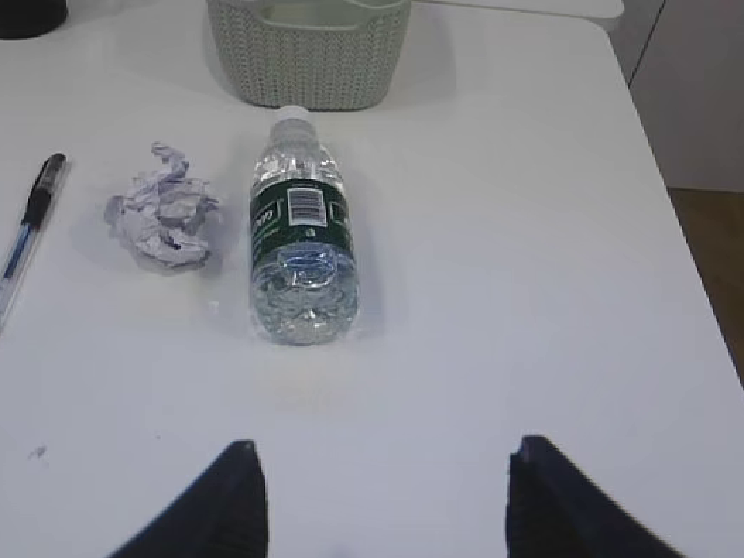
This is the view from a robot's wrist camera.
To face the basket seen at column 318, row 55 head-on, the arm should shift in its camera frame up.
The horizontal offset in the image from the tool tip to the white cap is 2 in left.
Moving straight along its axis, the tool tip reaches the level of the white cap after 16 in.
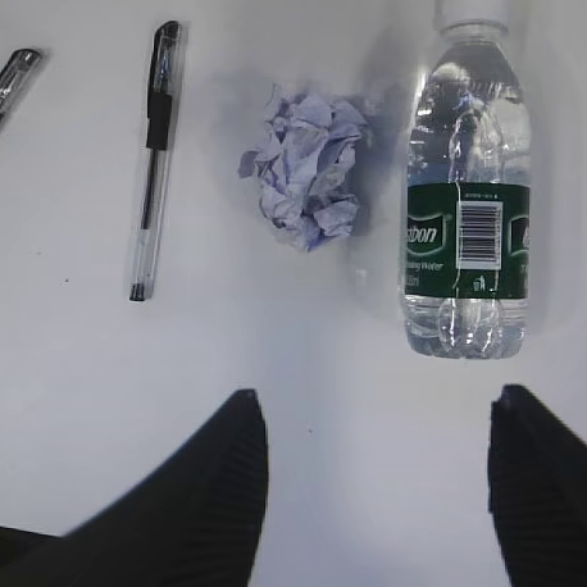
To face the white cap head-on, the arm should shift in its camera frame up.
The horizontal offset in the image from the tool tip to the white cap is 2 in right.
Moving straight along its axis, the tool tip reaches the level of the white cap after 9 in.
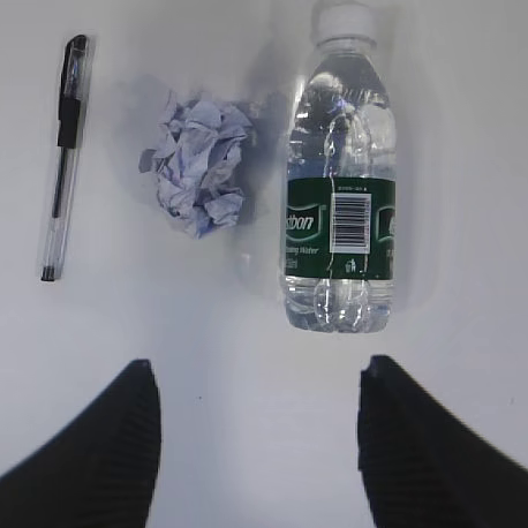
To face the white cap head-on, the arm should shift in its camera frame up.
The horizontal offset in the image from the tool tip to the white cap is 2 in right.
Moving straight along its axis, the tool tip reaches the level of the white cap after 9 in.
